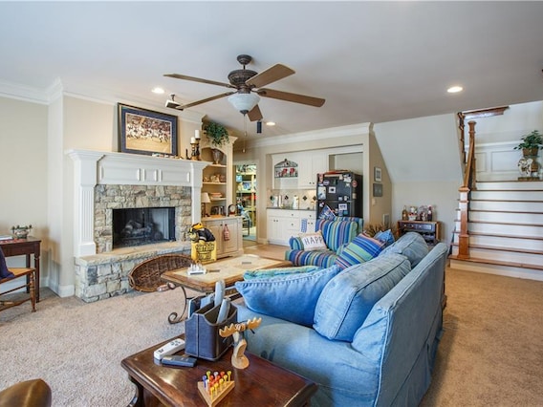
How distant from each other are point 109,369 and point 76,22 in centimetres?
258

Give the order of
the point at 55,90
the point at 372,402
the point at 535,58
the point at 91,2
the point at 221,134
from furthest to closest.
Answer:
the point at 221,134, the point at 55,90, the point at 535,58, the point at 91,2, the point at 372,402

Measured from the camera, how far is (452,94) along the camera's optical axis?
3848 mm

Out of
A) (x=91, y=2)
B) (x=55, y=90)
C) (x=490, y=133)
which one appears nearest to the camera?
(x=91, y=2)

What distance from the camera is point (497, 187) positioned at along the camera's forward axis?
18.7 ft

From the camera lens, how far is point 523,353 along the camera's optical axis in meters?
2.35

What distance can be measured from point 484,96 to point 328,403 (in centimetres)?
433

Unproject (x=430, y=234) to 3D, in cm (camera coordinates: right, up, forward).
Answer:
(309, -60, 580)

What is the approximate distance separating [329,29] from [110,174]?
3107mm

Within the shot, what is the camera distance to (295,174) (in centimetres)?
682

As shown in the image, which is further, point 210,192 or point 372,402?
point 210,192

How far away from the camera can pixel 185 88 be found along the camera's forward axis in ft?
12.0

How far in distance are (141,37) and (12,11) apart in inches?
33.4

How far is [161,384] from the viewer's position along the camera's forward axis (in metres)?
1.07

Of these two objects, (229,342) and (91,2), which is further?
(91,2)

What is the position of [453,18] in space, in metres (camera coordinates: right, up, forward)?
(1.35, 1.37, 2.21)

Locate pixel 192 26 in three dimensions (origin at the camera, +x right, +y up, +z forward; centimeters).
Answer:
(-61, 137, 232)

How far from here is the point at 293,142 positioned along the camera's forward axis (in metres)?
6.48

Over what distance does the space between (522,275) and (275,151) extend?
16.0 feet

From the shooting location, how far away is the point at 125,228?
4.51 metres

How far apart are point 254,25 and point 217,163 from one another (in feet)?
11.4

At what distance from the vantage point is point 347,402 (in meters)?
1.25

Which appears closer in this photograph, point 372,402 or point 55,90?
point 372,402
